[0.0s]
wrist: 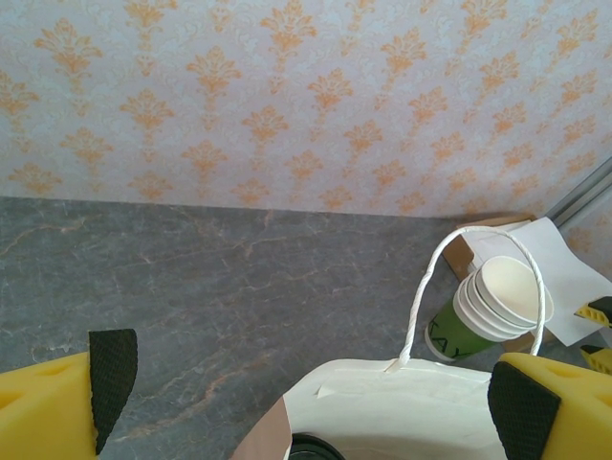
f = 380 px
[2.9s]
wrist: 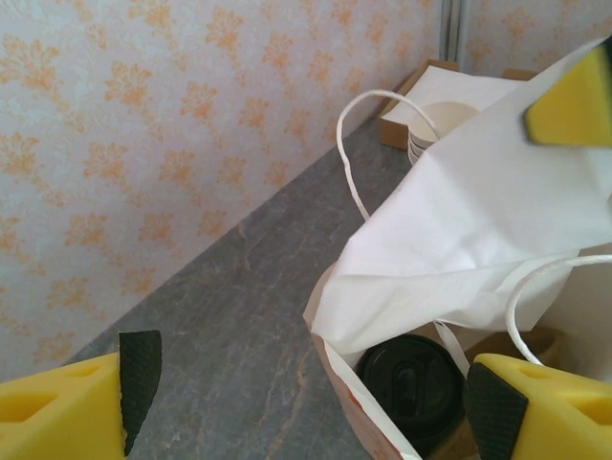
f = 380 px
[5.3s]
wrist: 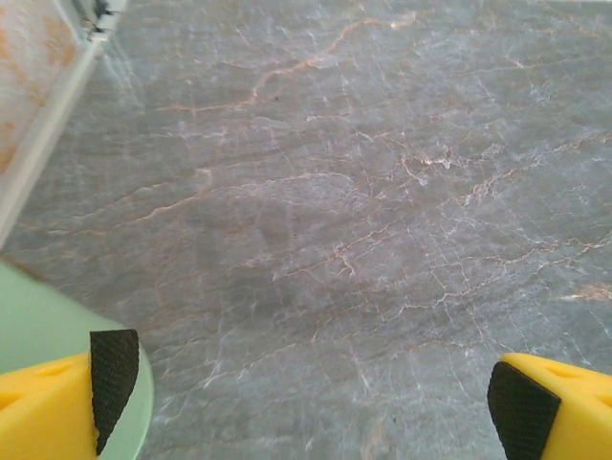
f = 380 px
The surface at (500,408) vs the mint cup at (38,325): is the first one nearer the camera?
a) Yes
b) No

a

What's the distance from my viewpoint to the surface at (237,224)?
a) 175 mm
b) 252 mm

b

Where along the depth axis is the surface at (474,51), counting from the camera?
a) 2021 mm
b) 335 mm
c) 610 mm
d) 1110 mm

b

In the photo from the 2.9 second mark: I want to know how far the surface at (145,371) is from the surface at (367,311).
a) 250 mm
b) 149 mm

b

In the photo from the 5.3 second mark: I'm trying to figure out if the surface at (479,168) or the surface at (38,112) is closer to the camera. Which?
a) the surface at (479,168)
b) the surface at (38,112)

a

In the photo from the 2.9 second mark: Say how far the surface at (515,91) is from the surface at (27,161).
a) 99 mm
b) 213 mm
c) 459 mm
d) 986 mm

c

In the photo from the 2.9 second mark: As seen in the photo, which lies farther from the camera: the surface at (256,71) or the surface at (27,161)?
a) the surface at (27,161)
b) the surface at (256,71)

b

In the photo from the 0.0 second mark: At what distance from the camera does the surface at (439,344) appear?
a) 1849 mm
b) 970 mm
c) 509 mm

c

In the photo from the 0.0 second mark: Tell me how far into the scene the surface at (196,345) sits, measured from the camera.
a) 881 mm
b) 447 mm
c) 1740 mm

b

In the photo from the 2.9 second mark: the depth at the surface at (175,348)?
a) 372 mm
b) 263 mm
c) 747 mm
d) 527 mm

d

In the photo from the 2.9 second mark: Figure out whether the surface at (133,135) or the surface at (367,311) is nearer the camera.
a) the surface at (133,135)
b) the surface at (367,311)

b

